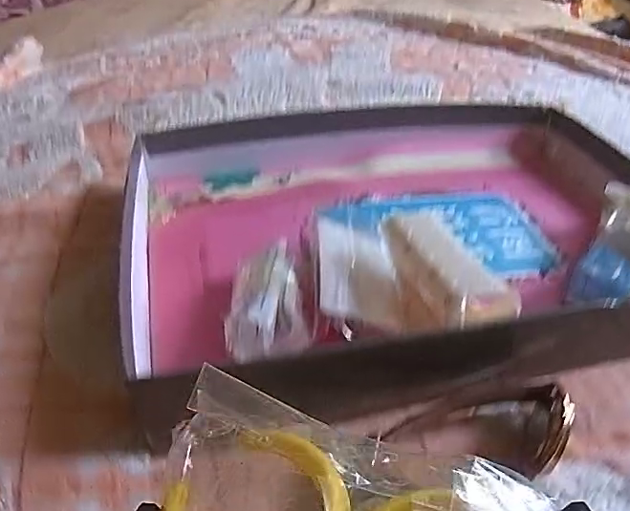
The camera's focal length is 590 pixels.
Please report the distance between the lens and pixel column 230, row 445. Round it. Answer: ~11 centimetres
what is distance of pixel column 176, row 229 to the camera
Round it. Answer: ~33 centimetres
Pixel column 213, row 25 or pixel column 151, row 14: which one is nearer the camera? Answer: Pixel column 213, row 25
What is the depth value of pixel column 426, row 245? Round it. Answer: ~25 centimetres
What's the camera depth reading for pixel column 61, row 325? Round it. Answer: ~27 centimetres
